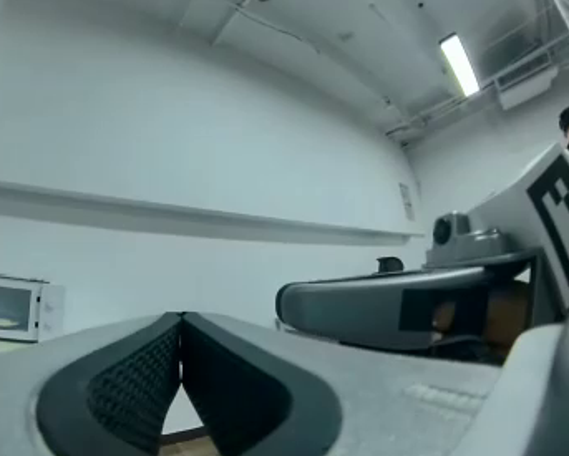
Q1. The microwave is how far from the camera? I need it in centimetres. Number only. Not visible? Then just say "can't see it".
A1. 62

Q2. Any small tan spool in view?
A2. no

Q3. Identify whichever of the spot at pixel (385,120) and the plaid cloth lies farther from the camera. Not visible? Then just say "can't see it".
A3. can't see it

Q4. From where this photo was taken, how far away is the spot at pixel (365,27)? I need it in centimetres. Number only.
A4. 229

